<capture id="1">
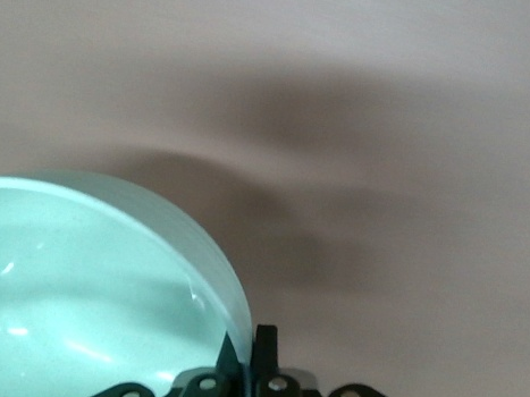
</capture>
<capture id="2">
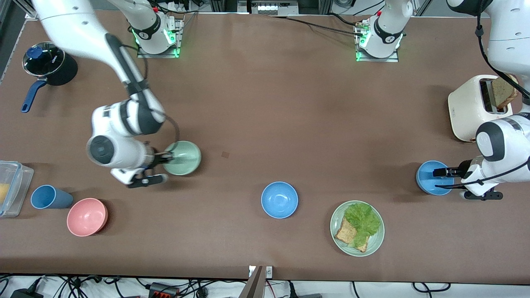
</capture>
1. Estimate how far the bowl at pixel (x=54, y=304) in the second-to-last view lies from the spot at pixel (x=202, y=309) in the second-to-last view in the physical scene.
About 3 in.
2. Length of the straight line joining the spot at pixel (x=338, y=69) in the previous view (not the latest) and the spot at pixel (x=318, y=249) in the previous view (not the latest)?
About 3 in.
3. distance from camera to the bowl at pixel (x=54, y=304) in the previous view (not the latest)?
About 8 in.
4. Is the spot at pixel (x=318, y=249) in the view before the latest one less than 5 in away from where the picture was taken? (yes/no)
No.
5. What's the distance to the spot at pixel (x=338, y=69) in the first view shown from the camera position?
About 8 in.
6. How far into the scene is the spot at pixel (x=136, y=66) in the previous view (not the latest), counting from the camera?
About 8 in.
